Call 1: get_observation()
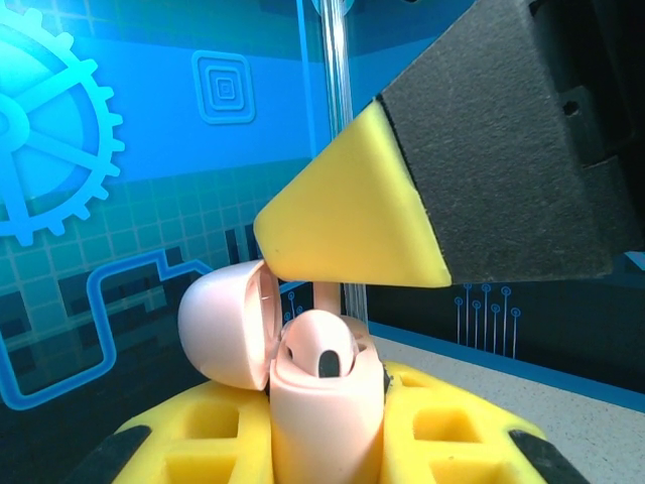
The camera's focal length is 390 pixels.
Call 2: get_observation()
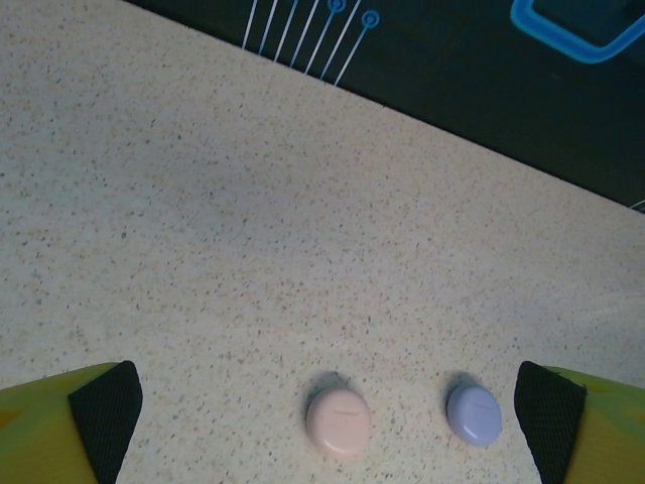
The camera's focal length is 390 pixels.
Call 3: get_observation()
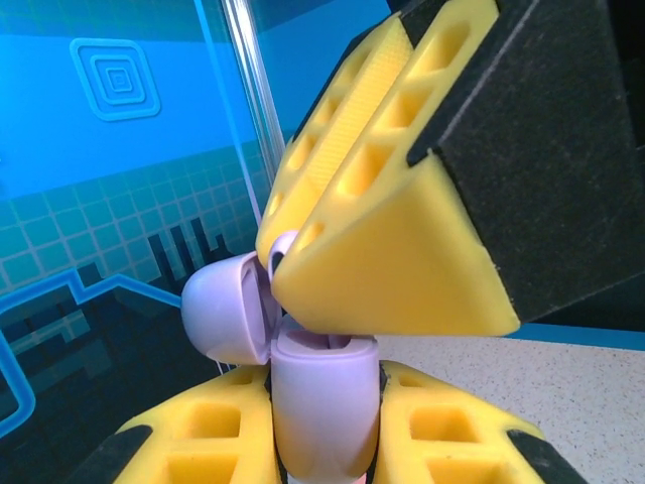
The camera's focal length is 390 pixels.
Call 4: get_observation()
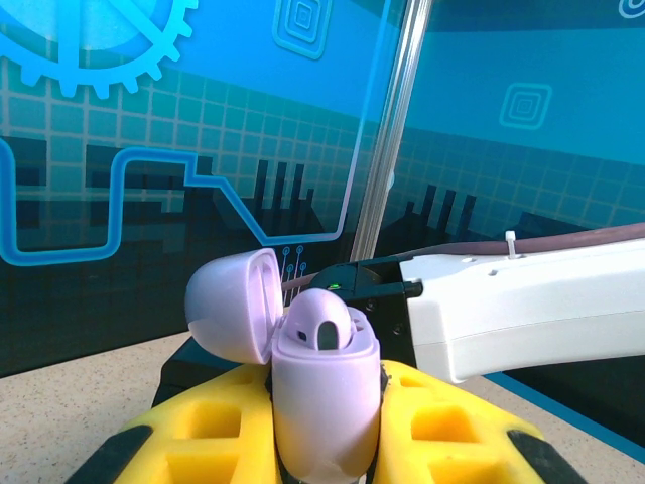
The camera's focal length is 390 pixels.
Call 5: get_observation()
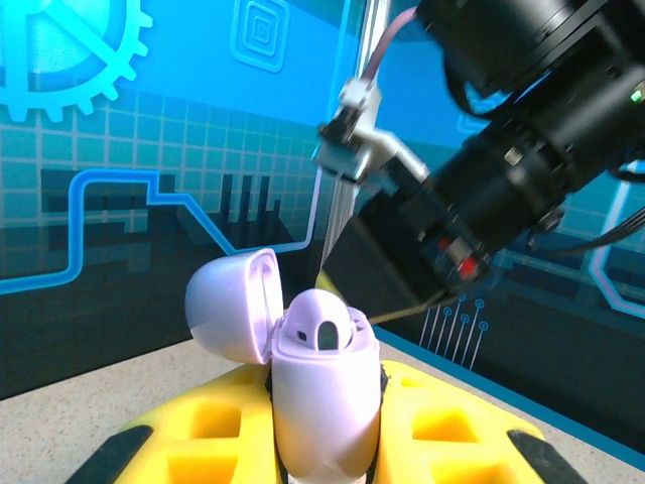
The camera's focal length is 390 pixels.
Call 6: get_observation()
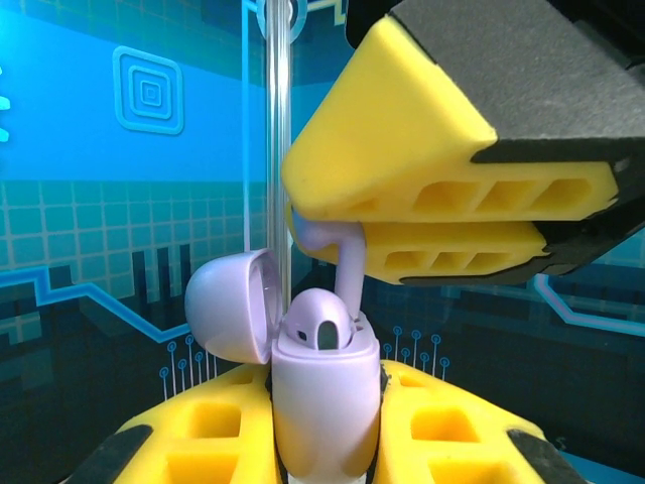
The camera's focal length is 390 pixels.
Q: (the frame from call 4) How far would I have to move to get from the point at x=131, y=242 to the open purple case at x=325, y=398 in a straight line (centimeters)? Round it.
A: 55 centimetres
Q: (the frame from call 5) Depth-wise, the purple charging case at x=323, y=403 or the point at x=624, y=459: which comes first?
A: the purple charging case at x=323, y=403
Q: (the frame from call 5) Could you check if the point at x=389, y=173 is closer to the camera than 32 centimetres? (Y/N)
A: Y
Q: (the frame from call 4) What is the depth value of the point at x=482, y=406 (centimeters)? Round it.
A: 7 centimetres
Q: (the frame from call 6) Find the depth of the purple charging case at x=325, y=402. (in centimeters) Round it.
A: 6 centimetres
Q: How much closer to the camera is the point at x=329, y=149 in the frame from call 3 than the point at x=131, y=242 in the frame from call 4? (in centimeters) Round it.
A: 46 centimetres
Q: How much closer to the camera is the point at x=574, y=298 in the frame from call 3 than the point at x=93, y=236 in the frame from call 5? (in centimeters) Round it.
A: 46 centimetres
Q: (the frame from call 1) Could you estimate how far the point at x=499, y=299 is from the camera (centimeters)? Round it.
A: 74 centimetres
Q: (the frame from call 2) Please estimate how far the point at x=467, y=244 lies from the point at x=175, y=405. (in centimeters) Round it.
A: 33 centimetres
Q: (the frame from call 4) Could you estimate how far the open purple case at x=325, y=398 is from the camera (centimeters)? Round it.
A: 6 centimetres
